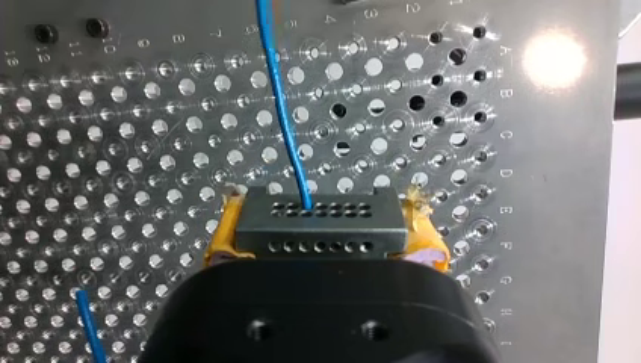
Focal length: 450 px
(1) I'd like to know the distance between the dark connector at 318,217 and the point at 431,167. No need to be exact.
Solution: Approximately 13 centimetres
(2) What's the distance to the point at 212,307 from the camera position? No need to be exact.
Solution: Approximately 8 centimetres
(3) How far is the point at 484,76 away from the point at 291,288? No need to be exact.
Solution: Approximately 18 centimetres
(4) which is nearer, the dark connector at 318,217 or the point at 315,114
Solution: The dark connector at 318,217
(5) How far into the scene is the point at 431,167, counting from the camera? No need to be exact.
Solution: Approximately 24 centimetres
(6) Q: distance between the point at 121,31 and the point at 82,80? No need to be exact.
Solution: Approximately 4 centimetres
(7) The point at 82,80 closer than 50 centimetres to the lens? Write 1 for yes and 0 for no.
Solution: 1
(8) How far is the point at 315,114 from the point at 212,307? No need to be exact.
Solution: Approximately 17 centimetres
